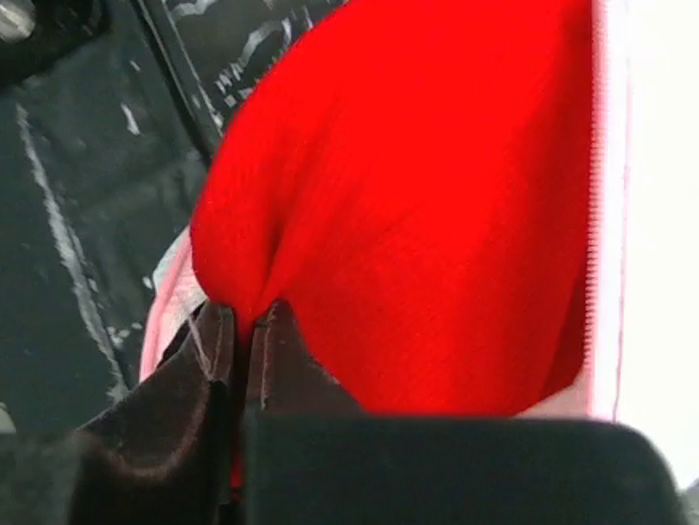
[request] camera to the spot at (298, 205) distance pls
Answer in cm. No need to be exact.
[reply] About 13 centimetres
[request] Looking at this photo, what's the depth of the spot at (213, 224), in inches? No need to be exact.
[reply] About 5 inches
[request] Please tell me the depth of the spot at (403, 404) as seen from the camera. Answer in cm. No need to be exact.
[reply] About 14 centimetres
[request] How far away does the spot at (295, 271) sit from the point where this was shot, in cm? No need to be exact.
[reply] About 13 centimetres
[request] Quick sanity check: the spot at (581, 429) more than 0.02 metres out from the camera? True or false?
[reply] True
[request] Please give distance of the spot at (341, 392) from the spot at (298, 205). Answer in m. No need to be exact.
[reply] About 0.05 metres
